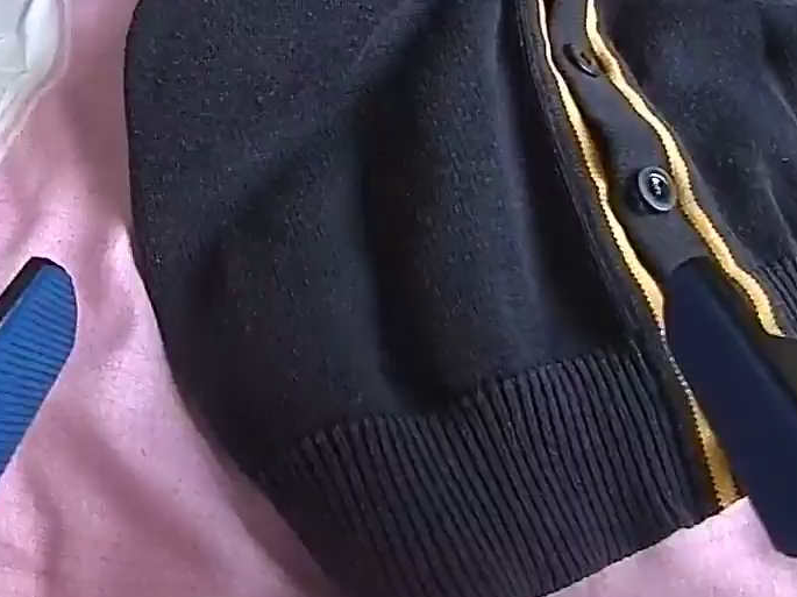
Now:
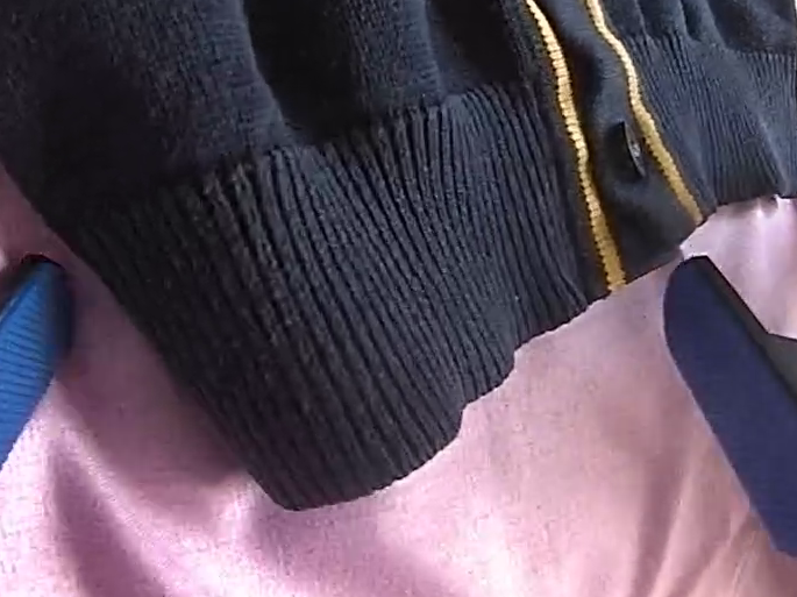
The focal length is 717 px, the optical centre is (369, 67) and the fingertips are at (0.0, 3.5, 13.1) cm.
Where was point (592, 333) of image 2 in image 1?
[716, 549]
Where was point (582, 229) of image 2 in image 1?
[693, 456]
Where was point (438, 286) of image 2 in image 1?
[513, 508]
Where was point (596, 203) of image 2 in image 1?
[707, 431]
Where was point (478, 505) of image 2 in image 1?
out of view
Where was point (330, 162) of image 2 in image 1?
[429, 423]
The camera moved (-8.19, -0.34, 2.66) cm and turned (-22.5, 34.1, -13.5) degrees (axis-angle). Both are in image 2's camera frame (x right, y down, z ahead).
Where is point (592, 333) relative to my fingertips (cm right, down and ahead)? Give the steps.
Same point in image 1: (716, 549)
Lens distortion: too large to triangulate
Estimated depth ≈ 14.7 cm
Right of the camera ≈ 5.0 cm
Down from the camera ≈ 6.0 cm
Offset = (right, down, depth) − fingertips = (5.0, 6.0, 14.7) − (0.0, 3.5, 13.1) = (5.0, 2.5, 1.6) cm
Would the fingertips close on that exact spot? no
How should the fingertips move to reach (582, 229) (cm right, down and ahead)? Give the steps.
Same point in image 1: (693, 456)
Lens distortion: too large to triangulate
Estimated depth ≈ 14.4 cm
Right of the camera ≈ 4.5 cm
Down from the camera ≈ 3.4 cm
Offset = (right, down, depth) − fingertips = (4.5, 3.4, 14.4) − (0.0, 3.5, 13.1) = (4.5, -0.1, 1.3) cm
Would the fingertips close on that exact spot? maybe
